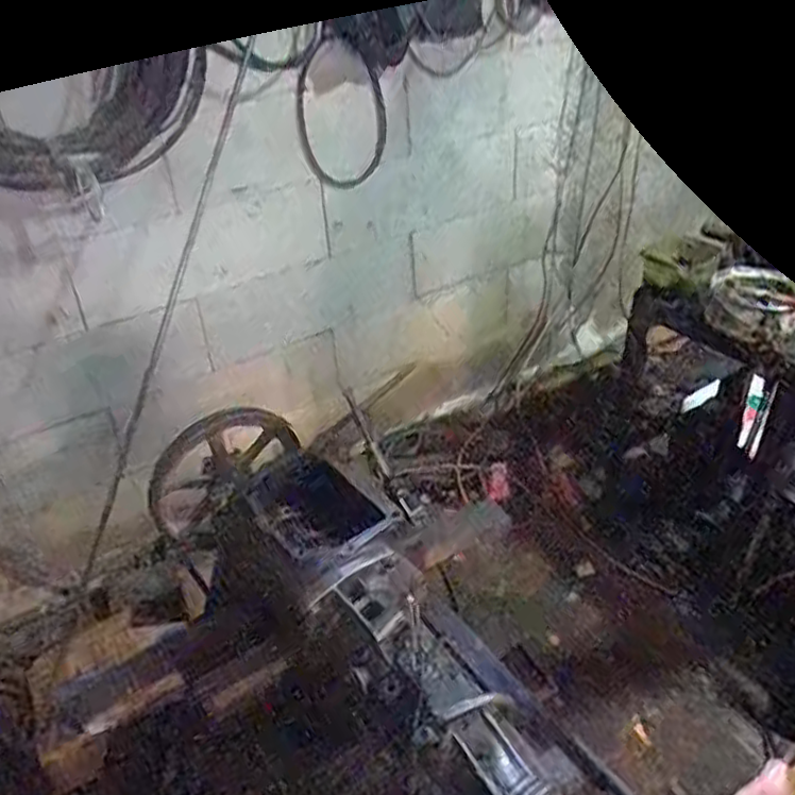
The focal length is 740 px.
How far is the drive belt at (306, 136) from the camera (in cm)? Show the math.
Edges: (333, 39), (333, 189)
Actual span ≈ 33.8 cm
Span in pixels = 189 − 39 = 150 px
Depth = focal length × actual span ÷ span in pixels = 740 × 33.8 ÷ 150 = 166.7 cm
